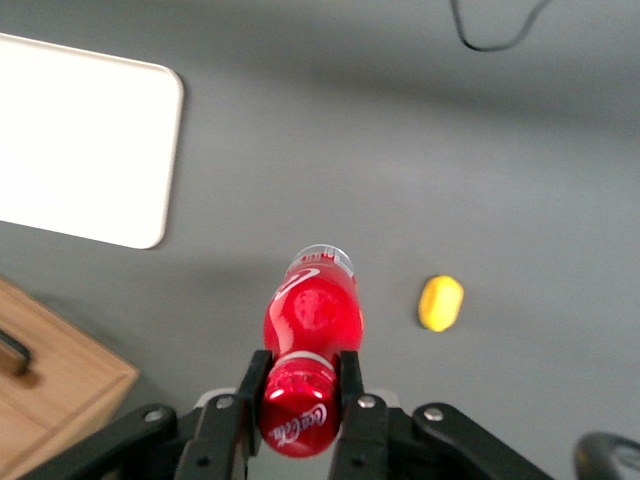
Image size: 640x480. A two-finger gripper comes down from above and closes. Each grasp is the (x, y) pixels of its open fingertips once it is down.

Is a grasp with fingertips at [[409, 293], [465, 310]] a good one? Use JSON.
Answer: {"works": true}

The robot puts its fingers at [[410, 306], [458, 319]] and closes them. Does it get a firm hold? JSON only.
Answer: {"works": true}

